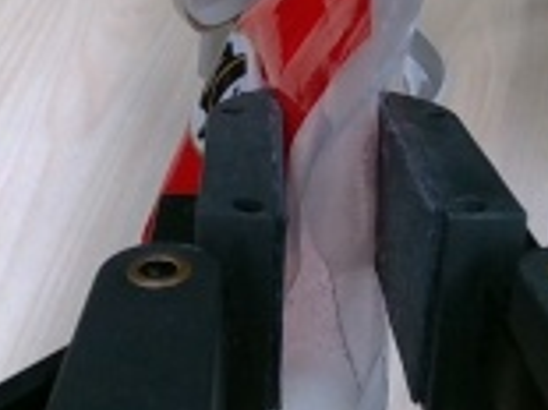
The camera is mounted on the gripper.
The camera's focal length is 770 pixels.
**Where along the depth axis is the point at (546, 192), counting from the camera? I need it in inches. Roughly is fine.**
The camera is 16 in from the point at (546, 192).

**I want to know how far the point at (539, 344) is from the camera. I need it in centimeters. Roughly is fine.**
The depth is 7 cm.

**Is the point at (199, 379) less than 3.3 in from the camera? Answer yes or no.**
yes

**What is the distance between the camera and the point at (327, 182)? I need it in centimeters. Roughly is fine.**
Its depth is about 11 cm.

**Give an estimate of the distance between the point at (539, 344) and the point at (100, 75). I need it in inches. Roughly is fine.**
Close to 14 in.

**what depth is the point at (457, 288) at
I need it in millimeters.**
The depth is 85 mm.

